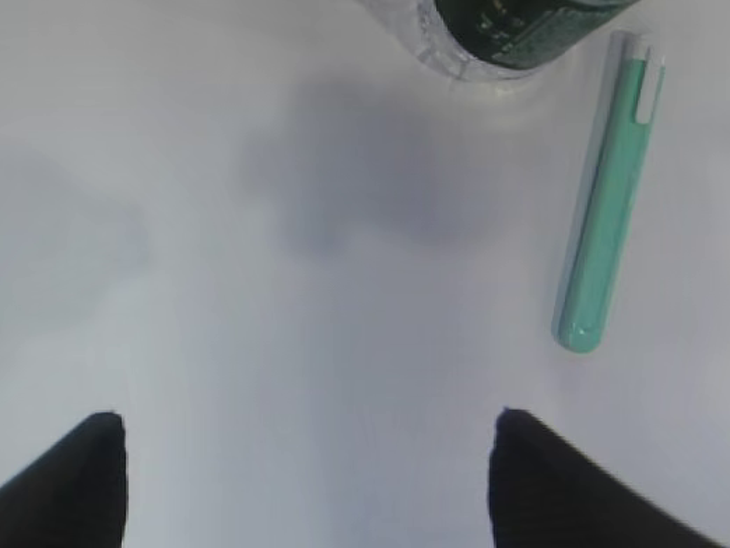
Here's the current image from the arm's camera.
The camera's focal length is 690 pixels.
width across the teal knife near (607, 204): 1.5 cm
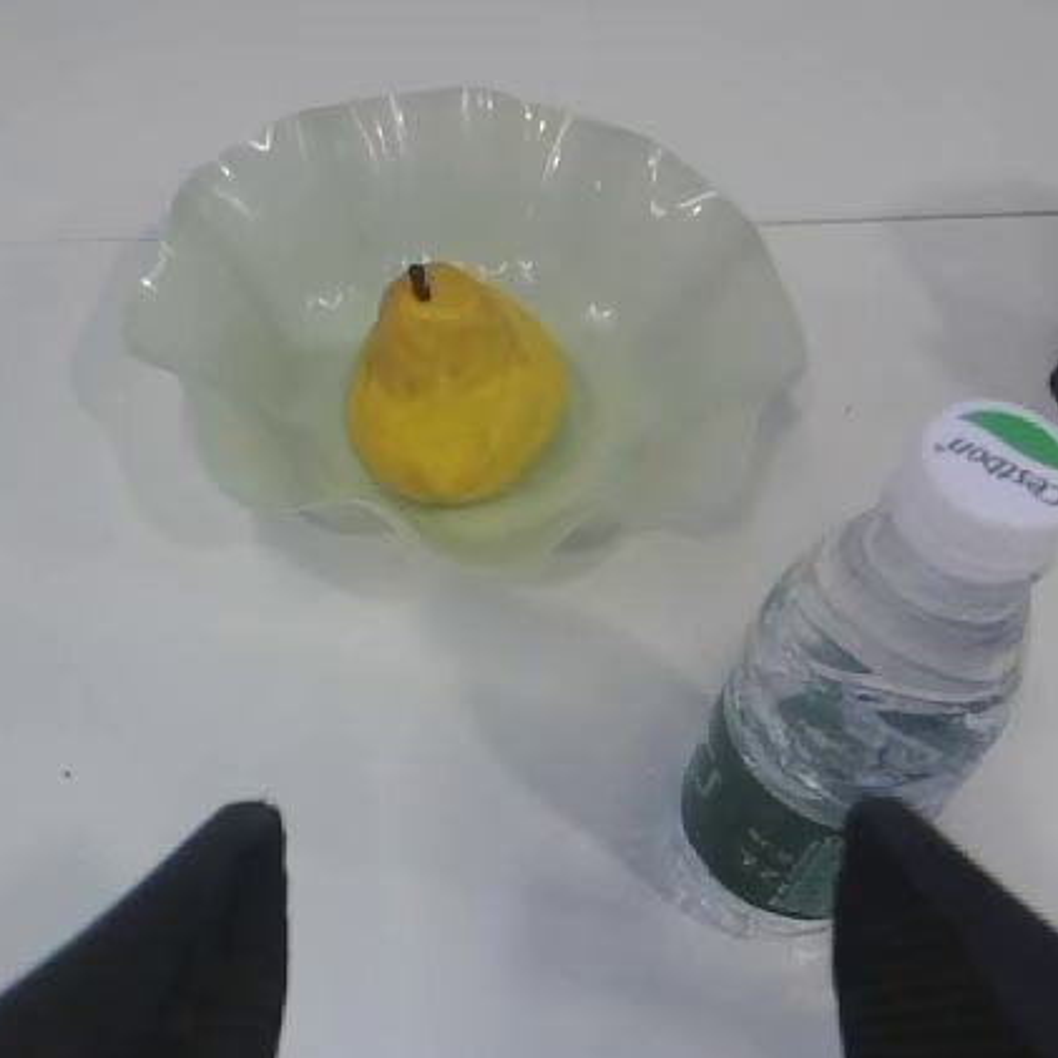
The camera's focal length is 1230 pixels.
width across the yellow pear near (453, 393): 6.8 cm
